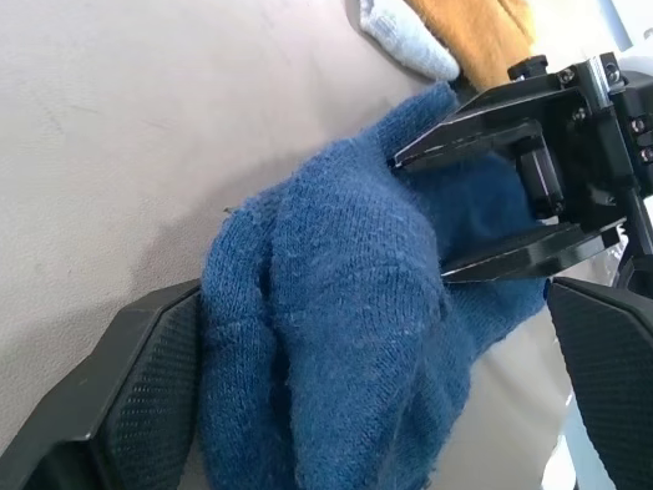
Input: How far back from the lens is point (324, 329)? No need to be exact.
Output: About 88 millimetres.
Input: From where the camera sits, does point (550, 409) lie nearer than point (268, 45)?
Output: no
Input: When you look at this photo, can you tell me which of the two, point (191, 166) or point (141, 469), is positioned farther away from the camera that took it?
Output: Point (191, 166) lies farther out.
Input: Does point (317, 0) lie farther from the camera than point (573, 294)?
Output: yes
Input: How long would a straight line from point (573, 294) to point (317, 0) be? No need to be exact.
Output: I'd say 149 millimetres.
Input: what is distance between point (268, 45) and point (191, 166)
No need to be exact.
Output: roughly 60 millimetres
